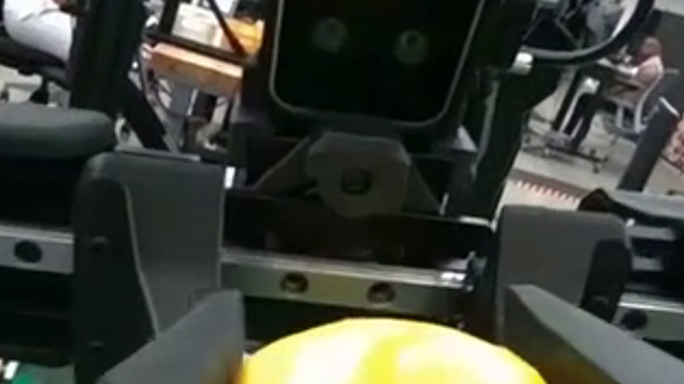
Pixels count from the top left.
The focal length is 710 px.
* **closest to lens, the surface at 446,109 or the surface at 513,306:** The surface at 513,306.
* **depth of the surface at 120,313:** 14 centimeters.
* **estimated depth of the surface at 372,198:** 16 centimeters.
